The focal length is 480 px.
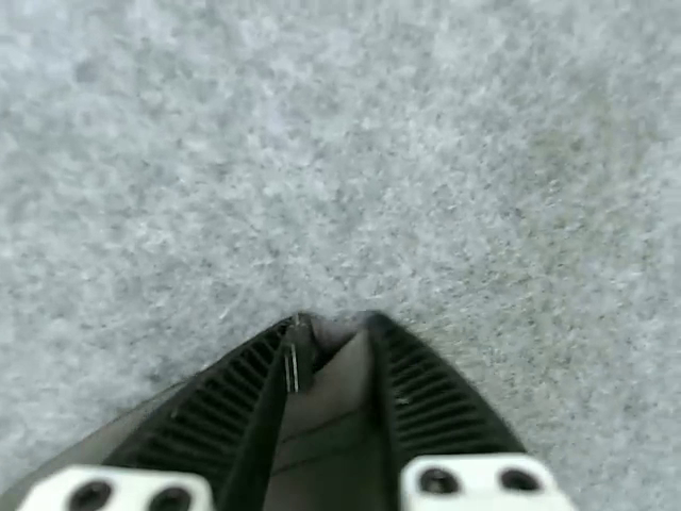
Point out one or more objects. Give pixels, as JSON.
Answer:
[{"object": "shirt", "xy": [330, 415]}]

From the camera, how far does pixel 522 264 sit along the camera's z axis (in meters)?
0.134

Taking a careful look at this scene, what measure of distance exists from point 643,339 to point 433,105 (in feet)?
0.330

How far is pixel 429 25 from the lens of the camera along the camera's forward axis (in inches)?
4.33

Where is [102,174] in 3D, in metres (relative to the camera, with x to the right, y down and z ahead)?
(-0.050, -0.017, 0.108)

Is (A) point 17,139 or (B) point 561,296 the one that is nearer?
(A) point 17,139

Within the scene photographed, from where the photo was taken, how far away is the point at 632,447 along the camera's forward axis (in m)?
0.163

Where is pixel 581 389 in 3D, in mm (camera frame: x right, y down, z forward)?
(79, 44, 152)

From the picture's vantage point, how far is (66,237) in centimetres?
11.1

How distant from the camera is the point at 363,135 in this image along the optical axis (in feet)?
0.379

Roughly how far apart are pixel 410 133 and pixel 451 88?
1.4 cm

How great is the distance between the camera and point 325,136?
0.374ft

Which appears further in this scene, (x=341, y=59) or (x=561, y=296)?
(x=561, y=296)

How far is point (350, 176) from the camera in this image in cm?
11.8

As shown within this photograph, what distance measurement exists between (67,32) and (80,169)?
2.8 centimetres

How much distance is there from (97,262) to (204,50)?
54 millimetres

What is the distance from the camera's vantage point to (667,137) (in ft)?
0.423

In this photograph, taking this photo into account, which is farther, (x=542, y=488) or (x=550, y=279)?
(x=550, y=279)
